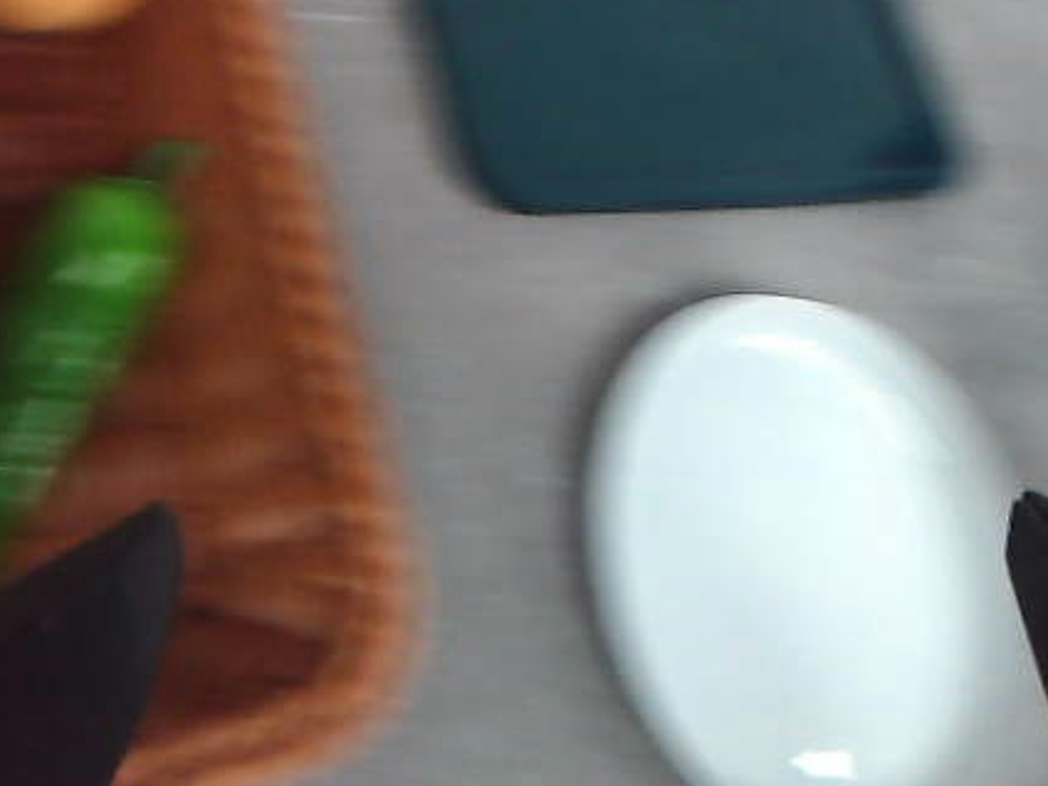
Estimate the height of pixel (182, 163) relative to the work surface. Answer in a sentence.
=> Its height is 1.5 inches.
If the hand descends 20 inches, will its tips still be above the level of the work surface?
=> No
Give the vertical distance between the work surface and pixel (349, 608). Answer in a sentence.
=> Its height is 2.5 inches.
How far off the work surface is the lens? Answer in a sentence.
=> The camera is at 12.4 inches.
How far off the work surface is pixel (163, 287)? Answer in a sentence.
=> Its height is 1.0 inches.
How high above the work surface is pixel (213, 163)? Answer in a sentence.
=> It's 1.9 inches up.
